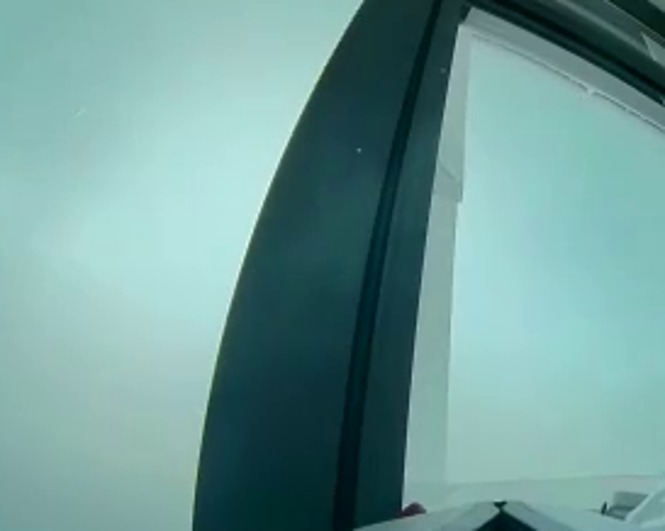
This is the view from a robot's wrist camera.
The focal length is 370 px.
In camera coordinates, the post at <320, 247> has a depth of 0.25 m.
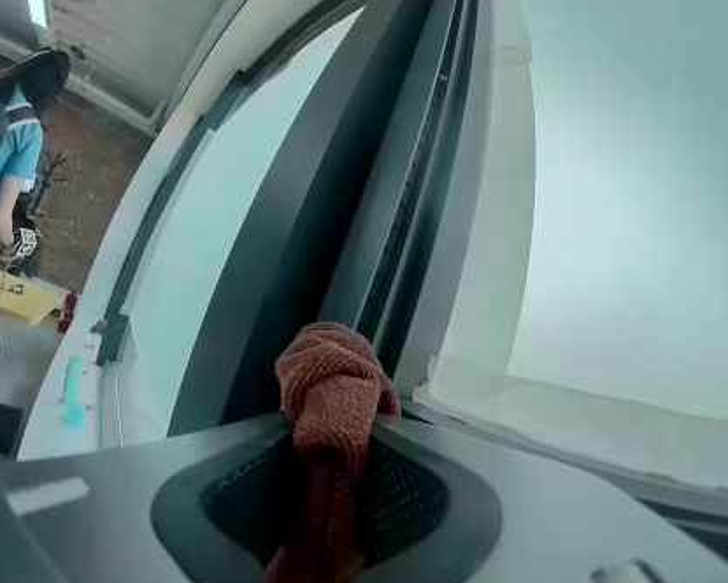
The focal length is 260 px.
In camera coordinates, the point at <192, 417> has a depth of 0.14 m.
